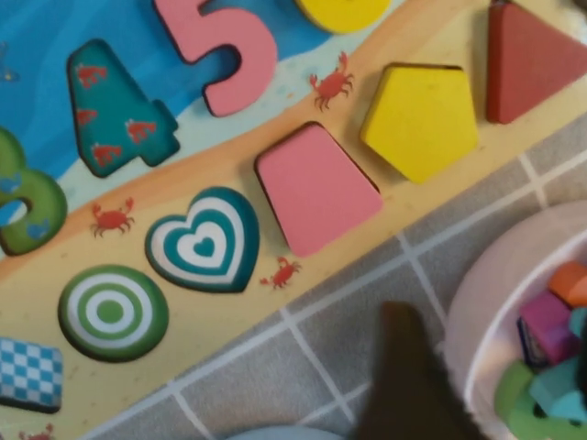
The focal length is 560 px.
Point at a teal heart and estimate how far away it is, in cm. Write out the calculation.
Position in the image: (204, 249)
Opposite edges: (146, 239), (259, 239)
Size in pixels = 259 - 146 = 113 px
Real size: about 3.6 cm
Depth = focal length * real size / size in pixels = 560 * 3.6 / 113 = 17.8 cm
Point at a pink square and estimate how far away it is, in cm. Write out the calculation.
Position in the image: (321, 194)
Opposite edges: (283, 141), (343, 234)
Size in pixels = sqrt((343 - 283)^2 + (234 - 141)^2) = 111 px
Real size: about 3.4 cm
Depth = focal length * real size / size in pixels = 560 * 3.4 / 111 = 17.2 cm
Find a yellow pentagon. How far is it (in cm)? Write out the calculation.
Position in the image: (420, 124)
Opposite edges: (419, 66), (419, 182)
Size in pixels = 182 - 66 = 116 px
Real size: about 3.4 cm
Depth = focal length * real size / size in pixels = 560 * 3.4 / 116 = 16.4 cm
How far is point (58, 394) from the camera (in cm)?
18.9
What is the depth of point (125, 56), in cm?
16.0
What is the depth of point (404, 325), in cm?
10.0
